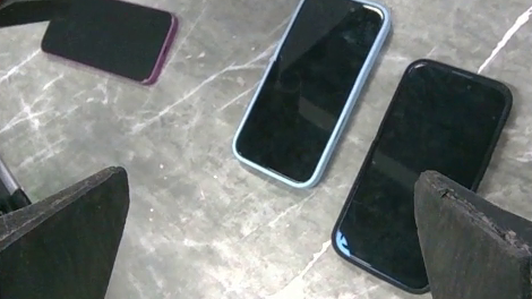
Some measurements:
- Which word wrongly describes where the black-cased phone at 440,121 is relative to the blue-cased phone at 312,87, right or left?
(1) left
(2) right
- (1)
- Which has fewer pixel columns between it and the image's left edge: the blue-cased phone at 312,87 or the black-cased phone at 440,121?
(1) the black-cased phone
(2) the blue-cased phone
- (2)
